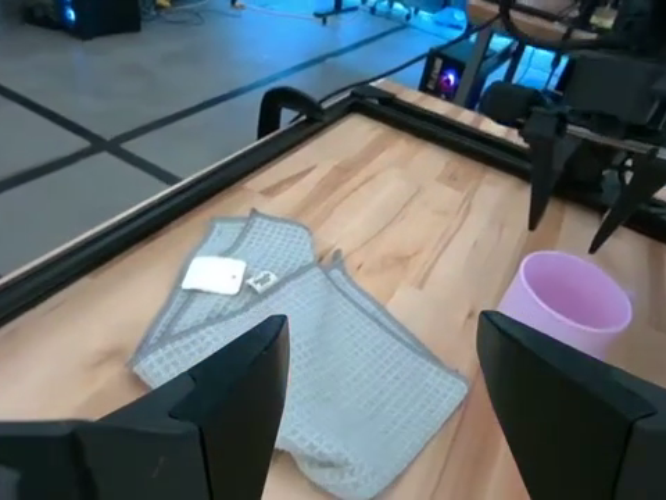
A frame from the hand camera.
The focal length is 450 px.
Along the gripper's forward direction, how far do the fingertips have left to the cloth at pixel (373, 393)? 18.8 centimetres.
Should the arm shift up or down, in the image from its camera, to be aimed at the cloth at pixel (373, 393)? Down.
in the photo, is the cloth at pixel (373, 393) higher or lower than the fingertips Lower.
